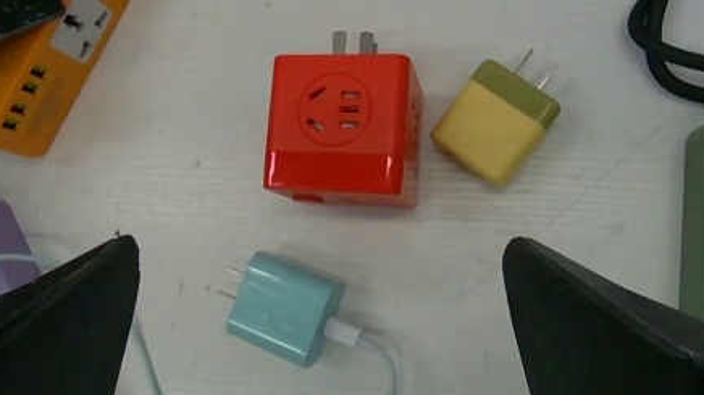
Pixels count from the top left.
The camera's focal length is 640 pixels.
**If I drag the teal plug at 286,303 straight away from the yellow plug at 494,123, which way does it move in the image, right or left?**
left

**If this photo were rotated 180 degrees, which would then sit nearer the bottom edge, the red cube socket or the teal plug at 286,303?**
the red cube socket

**If the arm on the image's right takes whichever of the two is further right, which does it take, the yellow plug at 494,123 or the red cube socket?**
the yellow plug

